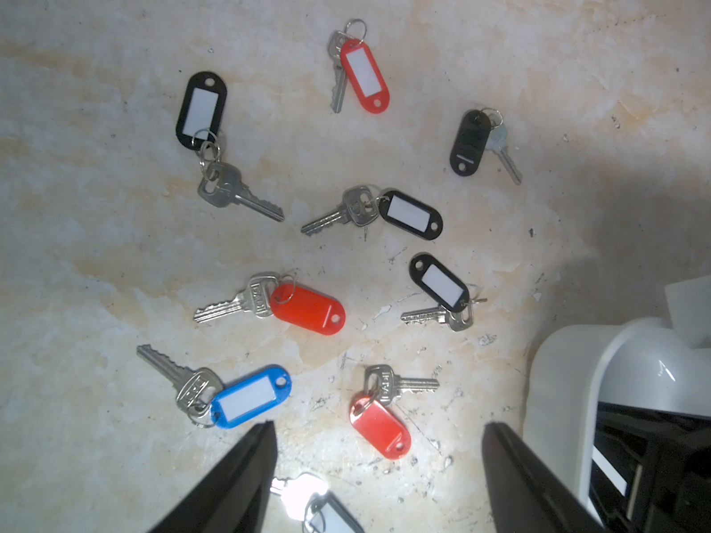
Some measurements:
<question>In a mirrored copy of this image, which would be further left, the blue tag at pixel column 261, row 392 or the black-tagged key at pixel column 403, row 210?</question>
<answer>the black-tagged key</answer>
<question>After turning the image a quarter turn counterclockwise, would the blue tag at pixel column 261, row 392 sit below or above the black-tagged key at pixel column 403, row 210?</question>
<answer>below</answer>
<question>To drag a selection box from the center of the black-tagged key at pixel column 403, row 210 to the center of the blue tag at pixel column 261, row 392 in top-origin pixel coordinates, would the y displacement be negative or positive?</question>
<answer>positive</answer>
<question>Would a line sliding down from the top of the photo reach the small silver metal key at pixel column 356, row 210 before the blue tag at pixel column 261, row 392?</question>
<answer>yes</answer>
